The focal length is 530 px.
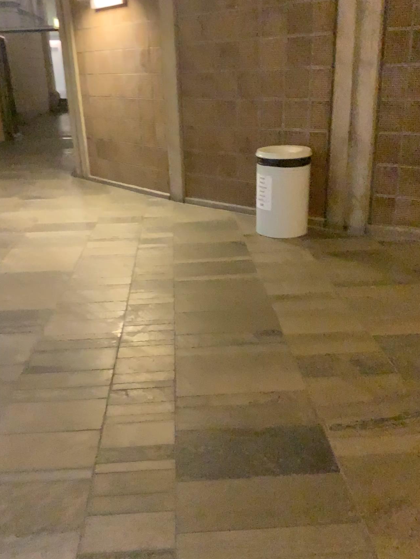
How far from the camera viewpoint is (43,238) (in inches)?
180

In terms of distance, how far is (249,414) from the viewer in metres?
2.27

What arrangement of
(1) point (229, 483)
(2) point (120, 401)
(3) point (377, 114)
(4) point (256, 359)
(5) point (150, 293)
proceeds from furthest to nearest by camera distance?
(3) point (377, 114) → (5) point (150, 293) → (4) point (256, 359) → (2) point (120, 401) → (1) point (229, 483)

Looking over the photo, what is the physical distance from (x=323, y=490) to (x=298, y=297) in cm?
162

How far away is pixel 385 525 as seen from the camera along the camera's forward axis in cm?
172

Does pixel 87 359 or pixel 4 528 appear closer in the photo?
pixel 4 528

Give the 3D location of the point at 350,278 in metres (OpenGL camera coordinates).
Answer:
(0.96, 0.01, -3.62)

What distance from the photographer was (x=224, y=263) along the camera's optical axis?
12.9 feet

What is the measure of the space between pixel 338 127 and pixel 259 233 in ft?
3.60

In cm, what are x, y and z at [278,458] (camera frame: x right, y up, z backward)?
(26, -67, -201)

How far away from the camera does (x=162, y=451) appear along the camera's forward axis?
6.76ft

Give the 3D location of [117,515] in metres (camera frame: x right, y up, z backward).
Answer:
(-0.31, -0.79, -1.77)

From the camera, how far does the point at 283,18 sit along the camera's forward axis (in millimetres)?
4351

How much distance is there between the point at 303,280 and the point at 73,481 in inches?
84.8

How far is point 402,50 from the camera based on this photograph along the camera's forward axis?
390 centimetres

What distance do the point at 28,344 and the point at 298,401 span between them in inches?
58.4

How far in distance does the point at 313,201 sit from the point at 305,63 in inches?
46.7

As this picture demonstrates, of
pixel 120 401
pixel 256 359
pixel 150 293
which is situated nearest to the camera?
pixel 120 401

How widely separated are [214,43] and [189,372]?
3.55m

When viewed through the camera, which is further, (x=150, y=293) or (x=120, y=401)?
(x=150, y=293)

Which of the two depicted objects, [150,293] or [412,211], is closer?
[150,293]

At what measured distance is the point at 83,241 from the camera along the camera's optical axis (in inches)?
177

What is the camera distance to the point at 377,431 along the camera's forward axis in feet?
6.99
